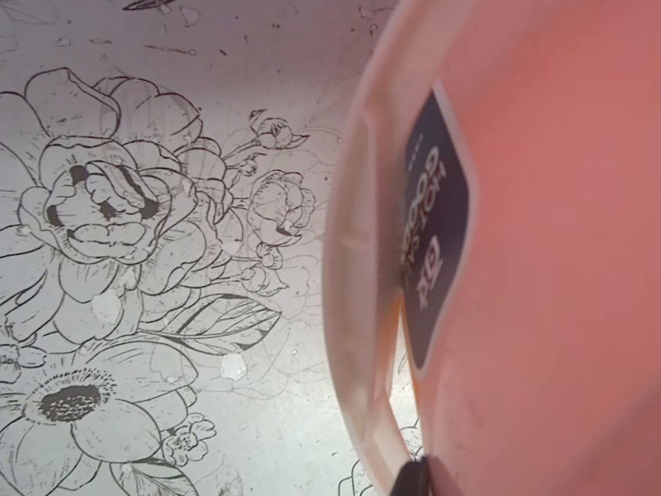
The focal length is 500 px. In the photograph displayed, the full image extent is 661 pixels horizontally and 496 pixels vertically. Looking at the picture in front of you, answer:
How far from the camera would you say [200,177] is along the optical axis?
23.7cm

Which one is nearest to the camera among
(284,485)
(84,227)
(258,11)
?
(258,11)

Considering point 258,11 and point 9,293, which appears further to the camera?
point 9,293

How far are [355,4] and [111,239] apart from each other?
0.458 ft

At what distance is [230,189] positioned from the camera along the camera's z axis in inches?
9.34

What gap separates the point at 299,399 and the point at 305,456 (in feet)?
0.09

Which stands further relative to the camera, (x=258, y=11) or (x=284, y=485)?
(x=284, y=485)

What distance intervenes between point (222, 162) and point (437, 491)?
0.18 meters

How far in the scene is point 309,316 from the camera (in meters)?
0.25

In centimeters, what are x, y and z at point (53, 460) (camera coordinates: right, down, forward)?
(-11.3, 8.4, 26.3)

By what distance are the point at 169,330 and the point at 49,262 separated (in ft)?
0.17

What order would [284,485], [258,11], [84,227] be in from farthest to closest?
[284,485] > [84,227] > [258,11]

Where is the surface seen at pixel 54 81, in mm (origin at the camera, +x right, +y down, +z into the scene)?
(-105, -63, 231)

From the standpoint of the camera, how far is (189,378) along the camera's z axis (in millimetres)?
255

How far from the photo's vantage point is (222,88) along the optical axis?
0.23 metres

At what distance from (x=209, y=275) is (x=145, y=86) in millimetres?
78

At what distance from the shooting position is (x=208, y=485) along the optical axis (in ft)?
0.87

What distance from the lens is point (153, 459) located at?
26.3 centimetres

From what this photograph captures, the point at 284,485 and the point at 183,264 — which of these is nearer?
the point at 183,264

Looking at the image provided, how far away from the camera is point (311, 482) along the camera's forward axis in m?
0.27

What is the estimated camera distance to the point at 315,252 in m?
0.24

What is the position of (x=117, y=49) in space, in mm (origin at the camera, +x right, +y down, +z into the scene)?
(-82, -76, 228)

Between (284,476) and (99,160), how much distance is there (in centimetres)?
15.7
